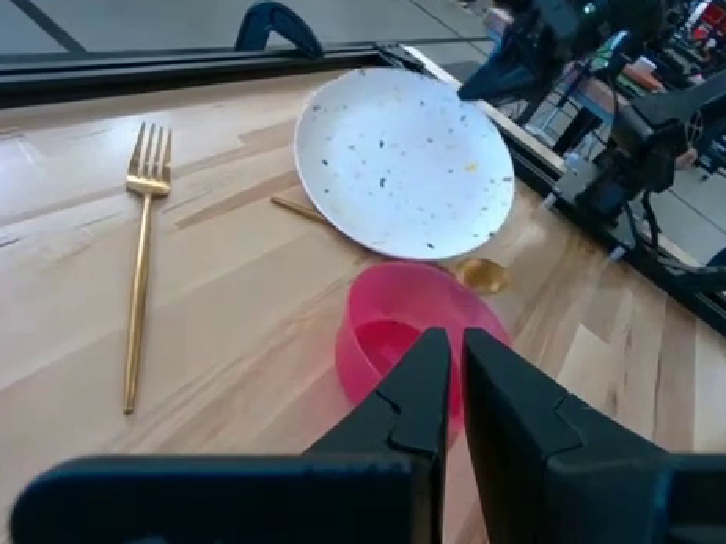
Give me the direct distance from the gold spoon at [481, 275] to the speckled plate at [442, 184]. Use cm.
10cm
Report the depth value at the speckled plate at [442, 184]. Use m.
0.49m
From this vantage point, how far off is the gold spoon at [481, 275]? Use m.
0.46m
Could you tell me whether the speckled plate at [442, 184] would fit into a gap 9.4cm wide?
No
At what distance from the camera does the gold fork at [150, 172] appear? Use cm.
36cm
